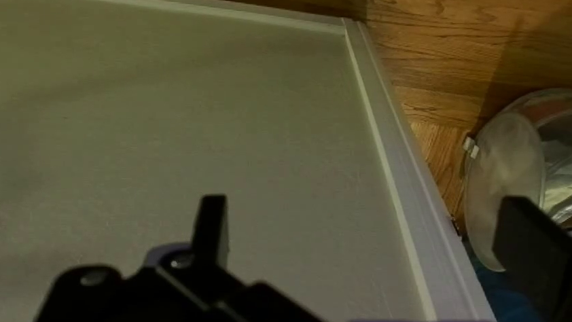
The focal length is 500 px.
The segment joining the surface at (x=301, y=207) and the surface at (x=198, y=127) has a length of 0.23 meters.
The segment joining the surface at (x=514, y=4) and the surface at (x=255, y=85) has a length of 0.96 meters.
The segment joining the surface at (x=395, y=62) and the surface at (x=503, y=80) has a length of 0.34 meters.
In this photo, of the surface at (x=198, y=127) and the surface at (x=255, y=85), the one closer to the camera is the surface at (x=198, y=127).
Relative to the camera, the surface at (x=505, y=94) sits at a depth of 1.60 meters.
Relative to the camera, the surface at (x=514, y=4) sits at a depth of 1.47 meters.
